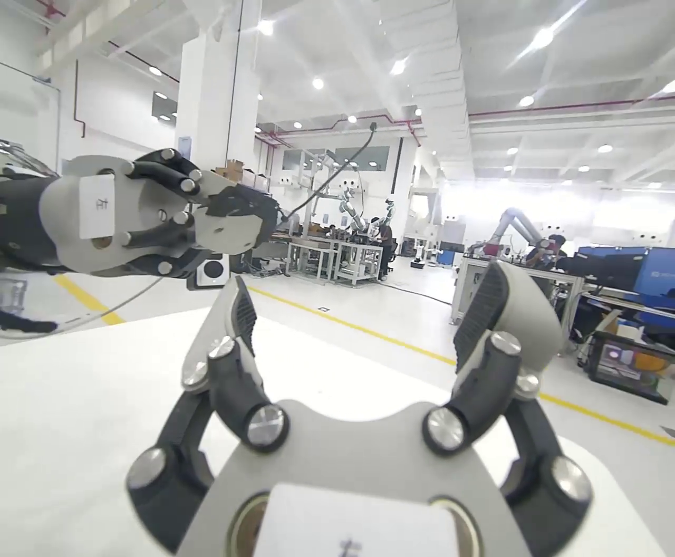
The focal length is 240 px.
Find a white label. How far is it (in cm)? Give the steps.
Position in the image: (97, 190)
Opposite edges: (97, 175), (97, 237)
Apparent size = 237 - 175 = 62 px
Actual size: about 3.7 cm
Depth = focal length * actual size / apparent size = 240 * 3.7 / 62 = 14.3 cm
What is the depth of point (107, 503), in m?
0.23
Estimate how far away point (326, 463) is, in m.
0.05
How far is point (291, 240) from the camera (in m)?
4.43
